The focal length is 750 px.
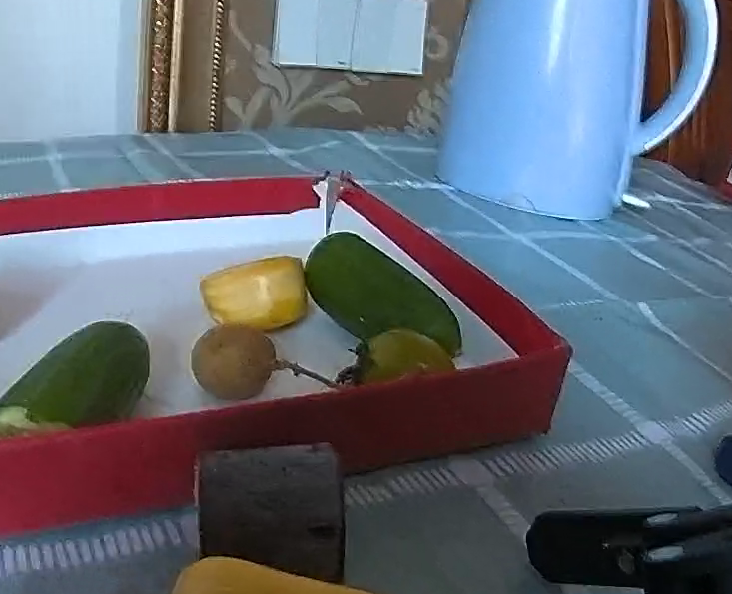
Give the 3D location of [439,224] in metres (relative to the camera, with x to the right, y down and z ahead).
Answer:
(0.047, -0.047, 0.476)

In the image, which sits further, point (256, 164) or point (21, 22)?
point (21, 22)

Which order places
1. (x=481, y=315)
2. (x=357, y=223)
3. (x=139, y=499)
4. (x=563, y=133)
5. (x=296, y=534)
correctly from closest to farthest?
(x=296, y=534) < (x=139, y=499) < (x=481, y=315) < (x=357, y=223) < (x=563, y=133)

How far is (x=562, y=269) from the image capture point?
0.44m

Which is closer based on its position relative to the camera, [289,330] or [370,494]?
[370,494]

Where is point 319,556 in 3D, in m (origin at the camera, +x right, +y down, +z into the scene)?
(-0.010, 0.057, 0.159)

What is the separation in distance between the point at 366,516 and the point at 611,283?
0.28 metres

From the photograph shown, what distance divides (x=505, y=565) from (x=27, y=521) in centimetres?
12.9

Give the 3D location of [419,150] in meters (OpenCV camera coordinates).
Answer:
(0.050, -0.136, 0.680)

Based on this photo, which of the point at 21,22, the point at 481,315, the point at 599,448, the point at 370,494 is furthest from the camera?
the point at 21,22

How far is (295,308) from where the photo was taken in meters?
0.29

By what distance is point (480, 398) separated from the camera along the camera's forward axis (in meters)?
0.23

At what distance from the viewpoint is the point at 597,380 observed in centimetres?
31.0

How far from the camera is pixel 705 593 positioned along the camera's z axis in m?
0.12

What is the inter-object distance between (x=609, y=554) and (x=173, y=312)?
198mm

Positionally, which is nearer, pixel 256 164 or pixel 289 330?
pixel 289 330

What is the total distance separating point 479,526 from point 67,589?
117mm

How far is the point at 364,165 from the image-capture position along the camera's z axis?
0.58 metres

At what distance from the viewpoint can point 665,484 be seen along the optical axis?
0.24 metres

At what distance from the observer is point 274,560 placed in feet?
0.51

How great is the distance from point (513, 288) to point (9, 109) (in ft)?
1.87

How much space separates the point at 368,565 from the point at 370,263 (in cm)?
13.4

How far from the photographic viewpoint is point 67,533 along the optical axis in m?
0.18
